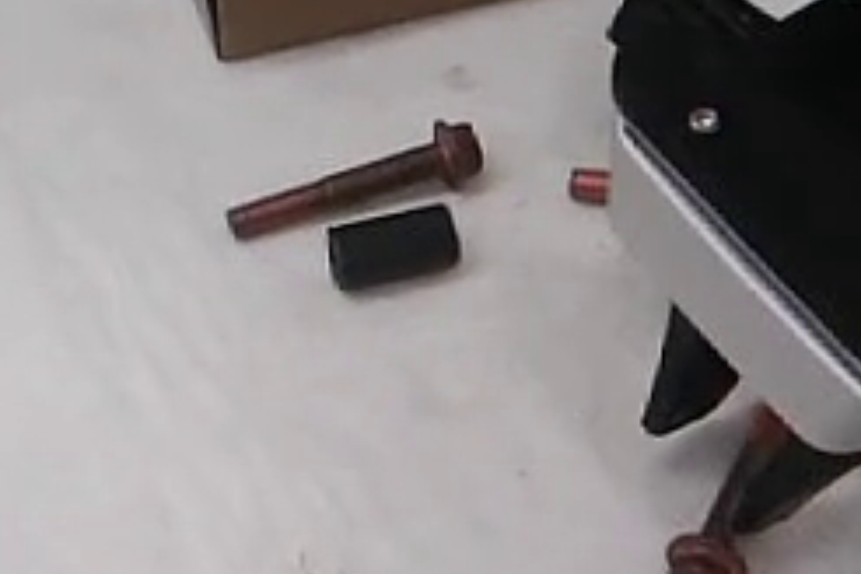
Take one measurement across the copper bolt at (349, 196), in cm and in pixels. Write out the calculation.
Physical size ≈ 7.0 cm
Opposite edges: (244, 240), (477, 144)
Size in the image = sqrt((477 - 244)^2 + (240 - 144)^2) = 252 px
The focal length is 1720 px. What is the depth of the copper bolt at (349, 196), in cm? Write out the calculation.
Depth = focal length * physical size / size in the image = 1720 * 7.0 / 252 = 47.8 cm
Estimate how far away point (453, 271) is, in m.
0.468
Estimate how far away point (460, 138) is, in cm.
47.6
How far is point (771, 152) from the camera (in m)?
0.278
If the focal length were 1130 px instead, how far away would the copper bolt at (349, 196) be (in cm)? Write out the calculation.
Depth = focal length * physical size / size in the image = 1130 * 7.0 / 252 = 31.4 cm
